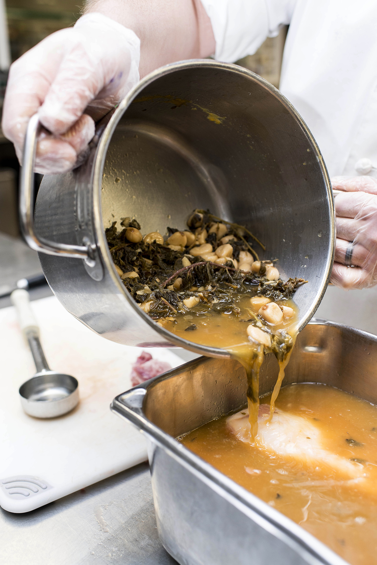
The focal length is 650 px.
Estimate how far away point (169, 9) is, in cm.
78.0
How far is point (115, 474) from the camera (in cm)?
65.8
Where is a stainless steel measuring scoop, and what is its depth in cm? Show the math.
Position in the image: (46, 379)
Edge pixels: (17, 290), (56, 416)
Span in pixels = sqrt((56 - 17)^2 + (416 - 290)^2) = 132 px
True span: about 15.2 cm
Distance = focal length * true span / span in pixels = 650 * 15.2 / 132 = 74.8 cm
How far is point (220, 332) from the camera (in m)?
0.625
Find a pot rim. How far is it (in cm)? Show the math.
Position in the image: (99, 176)
Edge pixels: (187, 61), (205, 355)
Span in pixels = sqrt((205 - 187)^2 + (355 - 61)^2) = 295 px
True span: about 24.2 cm
Distance = focal length * true span / span in pixels = 650 * 24.2 / 295 = 53.3 cm
